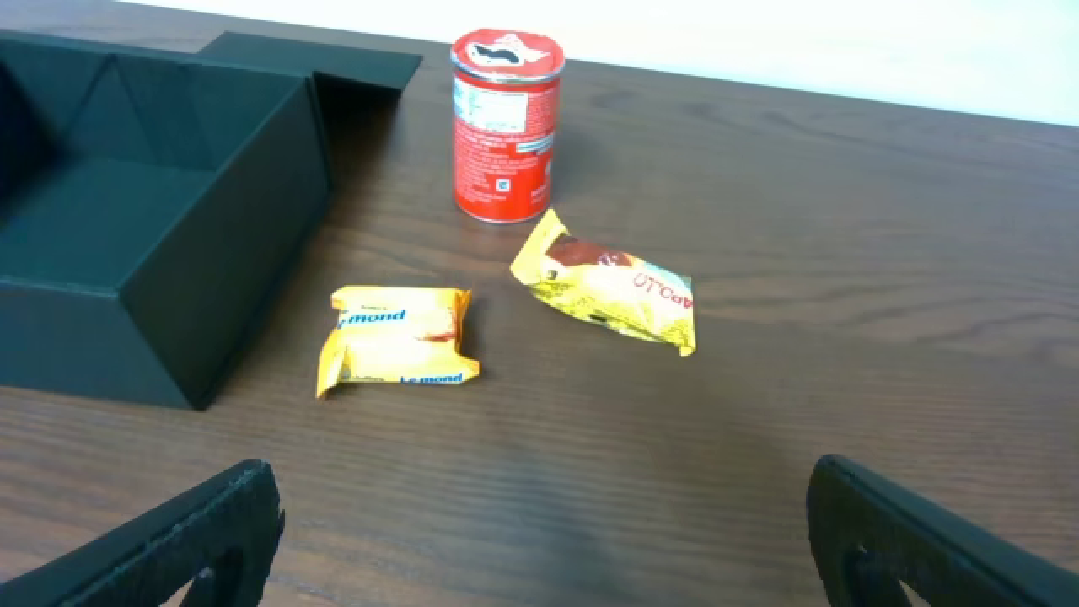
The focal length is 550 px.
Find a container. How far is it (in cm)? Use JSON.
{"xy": [508, 61], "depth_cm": 30.9}
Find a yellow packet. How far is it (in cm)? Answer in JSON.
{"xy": [395, 338], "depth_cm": 26.1}
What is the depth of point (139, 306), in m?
0.205
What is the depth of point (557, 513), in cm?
23.2
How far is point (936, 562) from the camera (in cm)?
6.4
